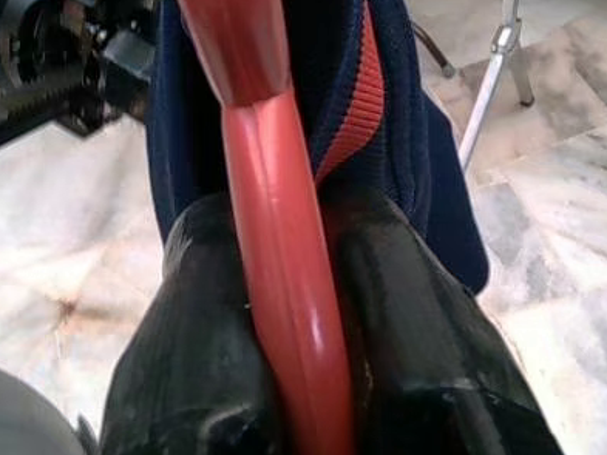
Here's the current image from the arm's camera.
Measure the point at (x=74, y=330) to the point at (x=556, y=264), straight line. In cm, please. 78.3 cm
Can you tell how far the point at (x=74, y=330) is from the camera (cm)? 101.6 cm
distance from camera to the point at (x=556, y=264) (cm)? 99.4 cm
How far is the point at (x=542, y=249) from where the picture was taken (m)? 1.014 m
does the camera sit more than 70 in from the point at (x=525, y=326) No
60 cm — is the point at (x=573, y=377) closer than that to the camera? No
